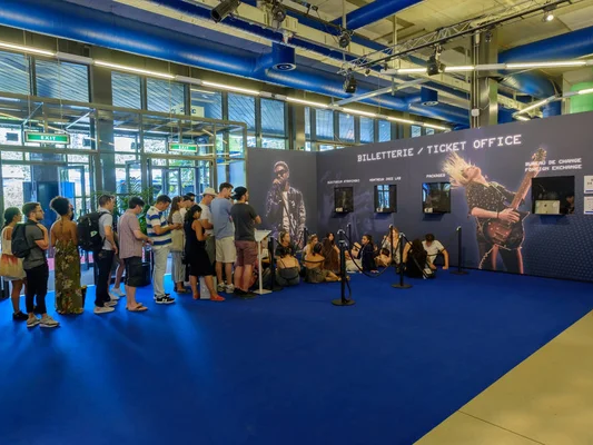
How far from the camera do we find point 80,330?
465 cm

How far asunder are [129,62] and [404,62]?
22.2ft

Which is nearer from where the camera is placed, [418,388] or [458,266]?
[418,388]

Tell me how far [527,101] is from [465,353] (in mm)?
15577

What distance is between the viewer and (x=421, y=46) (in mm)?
7810

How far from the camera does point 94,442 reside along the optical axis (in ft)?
8.16

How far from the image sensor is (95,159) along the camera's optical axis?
23.7 ft

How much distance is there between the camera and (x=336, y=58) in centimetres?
882

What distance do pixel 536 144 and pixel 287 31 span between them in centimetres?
476

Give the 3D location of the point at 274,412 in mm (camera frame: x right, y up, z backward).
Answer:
(-153, -1303, -2784)

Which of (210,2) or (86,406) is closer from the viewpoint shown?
(86,406)

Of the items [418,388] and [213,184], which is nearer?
[418,388]

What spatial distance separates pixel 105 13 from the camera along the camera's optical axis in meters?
6.76

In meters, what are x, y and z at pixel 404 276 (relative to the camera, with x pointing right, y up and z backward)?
(2.02, -1.01, -7.60)

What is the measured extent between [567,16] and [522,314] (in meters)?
7.92

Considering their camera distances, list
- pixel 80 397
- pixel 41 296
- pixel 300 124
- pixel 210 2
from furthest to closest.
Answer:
pixel 300 124 > pixel 210 2 > pixel 41 296 > pixel 80 397

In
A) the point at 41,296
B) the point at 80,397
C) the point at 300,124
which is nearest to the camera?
the point at 80,397

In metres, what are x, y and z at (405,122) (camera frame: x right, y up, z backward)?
(4.27, 3.90, -15.92)

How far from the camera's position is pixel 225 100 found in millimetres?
11791

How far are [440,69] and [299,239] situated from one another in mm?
5338

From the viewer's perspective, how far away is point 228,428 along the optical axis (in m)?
2.59

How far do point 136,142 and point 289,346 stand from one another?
6.63 metres

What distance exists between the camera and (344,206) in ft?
34.4
